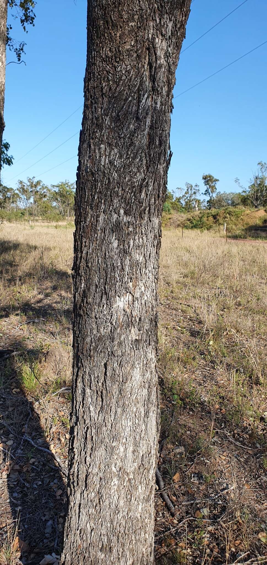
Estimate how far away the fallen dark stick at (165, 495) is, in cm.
237.3
